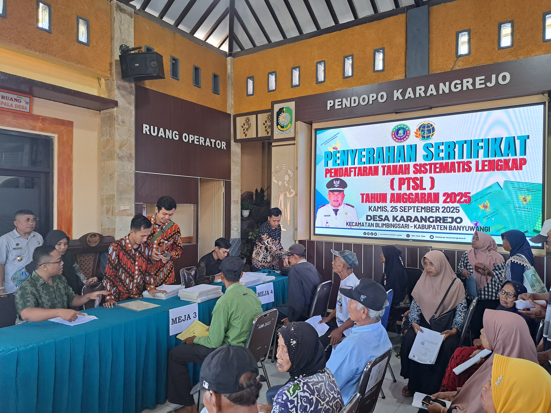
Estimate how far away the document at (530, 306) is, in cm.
255.0
